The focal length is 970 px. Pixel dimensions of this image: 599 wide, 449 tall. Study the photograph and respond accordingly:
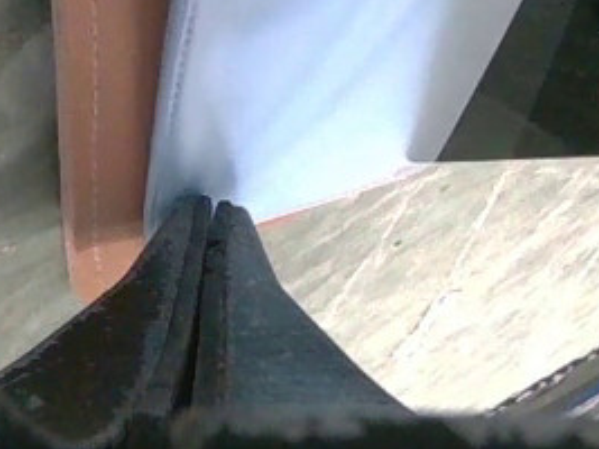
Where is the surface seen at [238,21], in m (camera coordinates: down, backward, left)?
(-0.025, -0.118, 0.008)

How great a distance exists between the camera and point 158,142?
129 mm

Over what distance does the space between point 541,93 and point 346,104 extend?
3.4 cm

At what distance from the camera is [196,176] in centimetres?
14.0

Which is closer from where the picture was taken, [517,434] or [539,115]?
[517,434]

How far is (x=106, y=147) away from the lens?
0.418ft

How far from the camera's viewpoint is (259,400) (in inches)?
3.09

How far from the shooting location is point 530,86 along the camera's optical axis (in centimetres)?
15.5

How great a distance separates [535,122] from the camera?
16.3 centimetres

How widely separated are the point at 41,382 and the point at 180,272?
1.28 inches

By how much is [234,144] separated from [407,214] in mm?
79

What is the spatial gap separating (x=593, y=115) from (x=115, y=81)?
0.084 meters

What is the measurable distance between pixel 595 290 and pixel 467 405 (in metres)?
0.066

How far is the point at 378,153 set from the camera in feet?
0.533

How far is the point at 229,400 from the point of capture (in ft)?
0.255

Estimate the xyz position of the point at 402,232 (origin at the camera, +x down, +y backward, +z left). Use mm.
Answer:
(1, -217, -22)

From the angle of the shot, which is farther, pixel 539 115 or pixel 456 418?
pixel 539 115

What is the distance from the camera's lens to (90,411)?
0.245ft

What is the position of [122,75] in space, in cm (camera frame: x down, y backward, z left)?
(-1.9, -11.8, 2.2)

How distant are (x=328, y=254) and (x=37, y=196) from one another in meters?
0.082
